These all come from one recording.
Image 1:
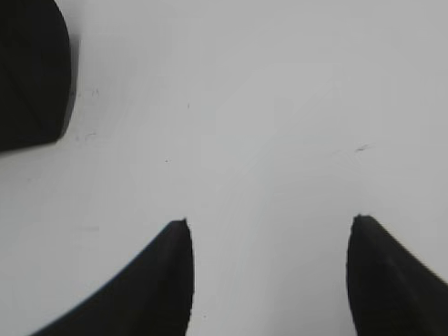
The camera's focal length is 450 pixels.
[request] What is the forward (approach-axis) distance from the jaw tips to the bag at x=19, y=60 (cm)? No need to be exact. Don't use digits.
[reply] twenty-six centimetres
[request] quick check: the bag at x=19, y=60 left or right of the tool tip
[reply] left
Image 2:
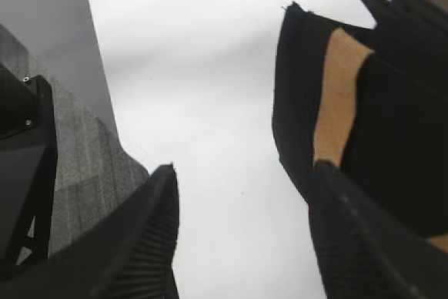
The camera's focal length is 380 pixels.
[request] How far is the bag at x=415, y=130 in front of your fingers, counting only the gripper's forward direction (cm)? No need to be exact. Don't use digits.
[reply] eight centimetres
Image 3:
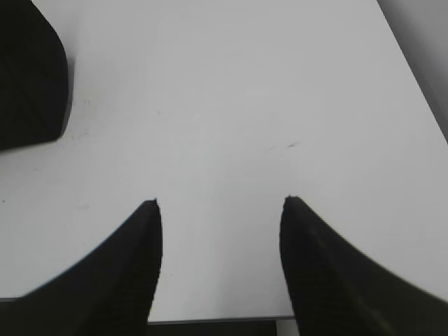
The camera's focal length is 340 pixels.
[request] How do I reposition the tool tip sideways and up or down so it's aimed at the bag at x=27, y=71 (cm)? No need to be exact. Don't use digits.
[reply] twenty centimetres to the left; zero centimetres up
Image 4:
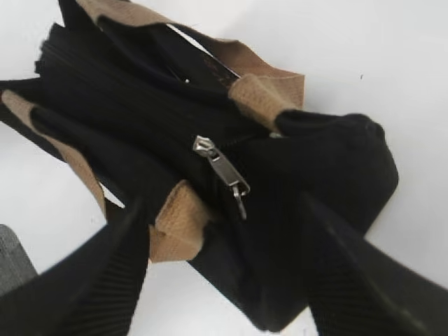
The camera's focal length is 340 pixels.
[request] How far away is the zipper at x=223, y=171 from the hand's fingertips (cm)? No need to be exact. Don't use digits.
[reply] eight centimetres
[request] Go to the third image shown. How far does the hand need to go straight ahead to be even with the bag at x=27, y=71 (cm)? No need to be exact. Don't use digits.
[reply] twenty-seven centimetres
